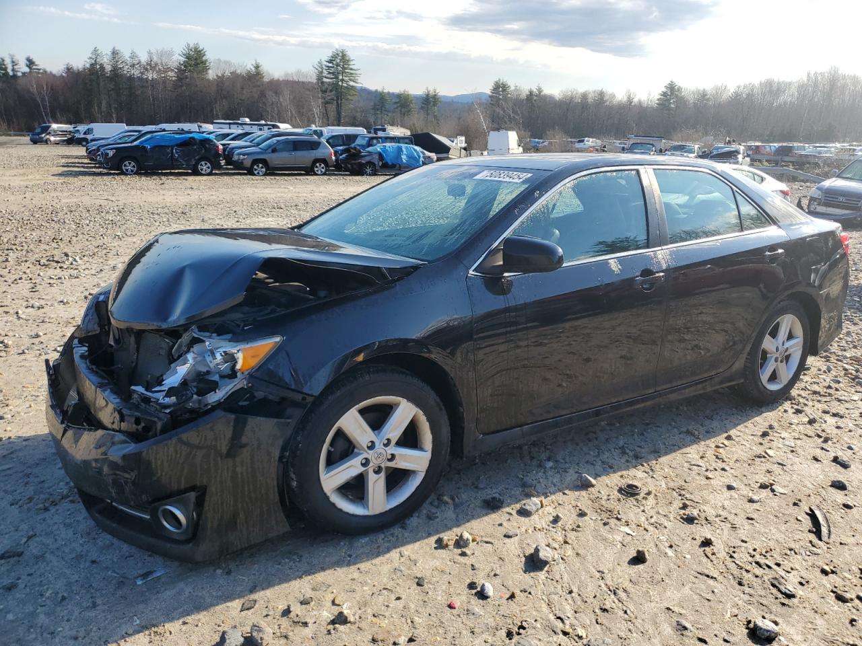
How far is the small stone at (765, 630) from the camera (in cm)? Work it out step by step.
Endpoints: (751, 623), (778, 636)
Actual size ~ 11.2 cm
Size in pixels = sqrt((778 - 751)**2 + (636 - 623)**2) = 30 px
Focal length ~ 670 px
Depth = focal length * actual size / size in pixels = 670 * 11.2 / 30 = 250.1 cm
